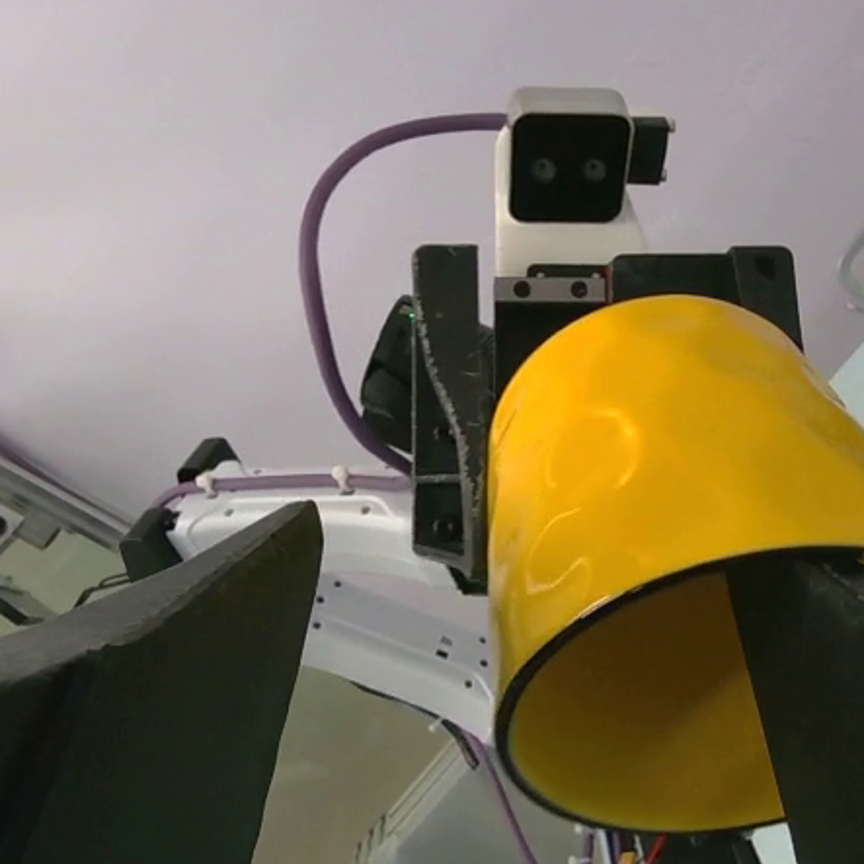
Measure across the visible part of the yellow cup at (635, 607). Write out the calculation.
True size ≈ 8.5 cm
Edge pixels: (498, 740), (842, 408)
Apparent size = √((842 - 498)² + (740 - 408)²) = 478 px
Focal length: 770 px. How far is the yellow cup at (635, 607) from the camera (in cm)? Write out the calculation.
Distance = focal length × true size / apparent size = 770 × 8.5 / 478 = 13.7 cm
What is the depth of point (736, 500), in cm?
11.4
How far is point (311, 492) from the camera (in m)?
0.434
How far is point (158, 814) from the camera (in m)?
0.086
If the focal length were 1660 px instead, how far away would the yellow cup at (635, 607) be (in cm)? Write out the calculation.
Distance = focal length × true size / apparent size = 1660 × 8.5 / 478 = 29.5 cm
